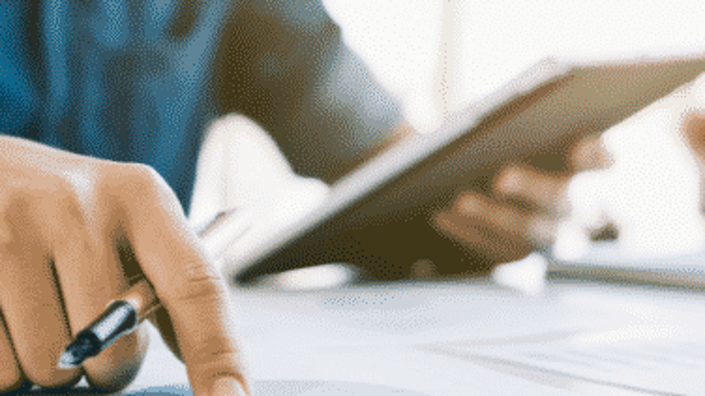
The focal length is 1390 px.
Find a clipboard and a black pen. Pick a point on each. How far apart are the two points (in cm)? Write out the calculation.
Clipboard: pixel (460, 164), depth ≈ 84.6 cm
Black pen: pixel (145, 295), depth ≈ 48.3 cm
Difference in the image plane ≈ 17.7 cm
Depth difference = 84.6 - 48.3 = 36.3 cm
Straight-line distance = √(difference in the image plane² + depth difference²) = √(17.7² + 36.3²) = 40.4 cm
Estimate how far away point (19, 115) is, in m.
1.076
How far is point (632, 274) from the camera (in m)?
0.904
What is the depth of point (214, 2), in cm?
124.5
